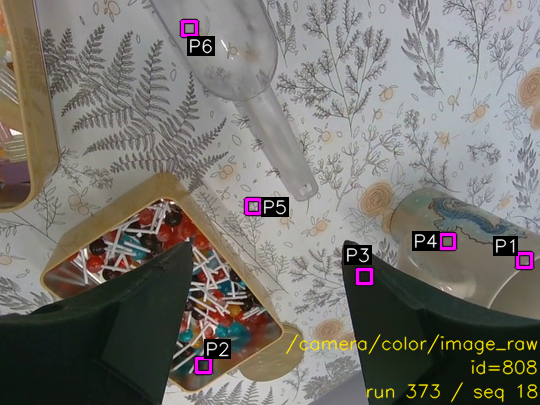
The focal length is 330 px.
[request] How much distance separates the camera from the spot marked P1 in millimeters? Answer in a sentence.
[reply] The estimated depth of the spot marked P1 from the camera is 238 millimeters.
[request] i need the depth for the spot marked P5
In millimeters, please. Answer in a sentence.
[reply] The spot marked P5 appears at a camera distance of 311 millimeters.
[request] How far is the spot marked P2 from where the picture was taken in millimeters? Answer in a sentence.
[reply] The range from the camera to the spot marked P2 is 346 millimeters.
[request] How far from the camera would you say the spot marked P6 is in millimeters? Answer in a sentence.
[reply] From where the picture was taken, the spot marked P6 is about 235 millimeters away.
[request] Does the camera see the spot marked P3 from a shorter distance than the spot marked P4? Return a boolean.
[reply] True
